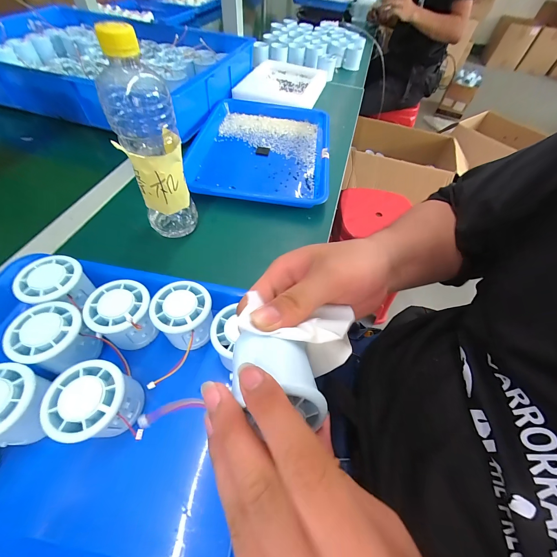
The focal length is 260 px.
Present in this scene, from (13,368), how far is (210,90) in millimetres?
591

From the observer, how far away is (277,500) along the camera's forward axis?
0.10 metres

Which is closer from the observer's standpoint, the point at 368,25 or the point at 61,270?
the point at 61,270

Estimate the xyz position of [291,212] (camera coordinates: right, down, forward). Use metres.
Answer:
(0.021, -0.110, 0.432)

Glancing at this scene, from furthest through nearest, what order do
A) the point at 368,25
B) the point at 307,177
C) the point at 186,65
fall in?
the point at 368,25, the point at 186,65, the point at 307,177

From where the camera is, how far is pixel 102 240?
0.37 m

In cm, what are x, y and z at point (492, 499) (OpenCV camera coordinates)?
(16.7, 17.2, 20.3)

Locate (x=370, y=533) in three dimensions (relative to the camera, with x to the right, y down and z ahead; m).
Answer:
(0.033, 0.090, 0.092)

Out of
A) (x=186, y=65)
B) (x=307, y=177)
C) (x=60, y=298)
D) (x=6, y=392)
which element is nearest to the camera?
(x=6, y=392)

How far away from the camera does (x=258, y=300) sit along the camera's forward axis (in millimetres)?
183

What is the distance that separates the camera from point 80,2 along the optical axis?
68.7cm

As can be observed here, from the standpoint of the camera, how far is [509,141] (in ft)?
5.20

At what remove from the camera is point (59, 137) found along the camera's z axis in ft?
1.95

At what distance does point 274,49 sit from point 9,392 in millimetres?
977

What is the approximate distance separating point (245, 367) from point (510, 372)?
0.21 m

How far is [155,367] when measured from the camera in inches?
10.74

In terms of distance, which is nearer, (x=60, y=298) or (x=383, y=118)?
(x=60, y=298)

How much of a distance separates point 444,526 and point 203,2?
1665mm

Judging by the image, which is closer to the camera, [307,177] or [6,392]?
[6,392]

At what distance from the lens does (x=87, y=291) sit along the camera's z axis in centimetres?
28.0

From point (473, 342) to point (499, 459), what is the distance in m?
0.09

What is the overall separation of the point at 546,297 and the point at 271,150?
480mm

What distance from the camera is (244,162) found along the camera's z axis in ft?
1.64
